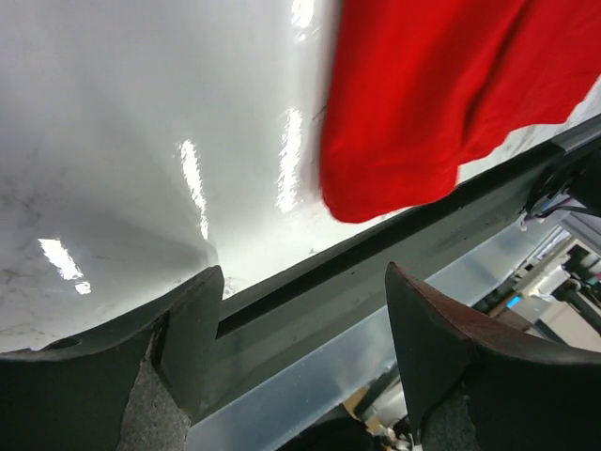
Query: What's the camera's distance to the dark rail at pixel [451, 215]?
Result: From the viewpoint of this photo, the dark rail at pixel [451, 215] is 11.8 inches away.
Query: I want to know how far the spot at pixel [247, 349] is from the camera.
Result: Relative to the camera, the spot at pixel [247, 349] sits at a depth of 9.4 inches.
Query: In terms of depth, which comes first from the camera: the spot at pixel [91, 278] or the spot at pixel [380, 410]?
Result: Comparing the spot at pixel [91, 278] and the spot at pixel [380, 410], the smaller distance from the camera belongs to the spot at pixel [91, 278].
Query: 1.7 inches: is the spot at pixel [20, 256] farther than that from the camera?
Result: Yes.
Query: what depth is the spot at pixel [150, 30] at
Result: From the viewpoint of this photo, the spot at pixel [150, 30] is 3.2 inches away.
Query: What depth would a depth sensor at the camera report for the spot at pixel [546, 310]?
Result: The range from the camera to the spot at pixel [546, 310] is 122.4 inches.
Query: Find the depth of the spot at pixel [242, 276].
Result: The depth of the spot at pixel [242, 276] is 7.1 inches.
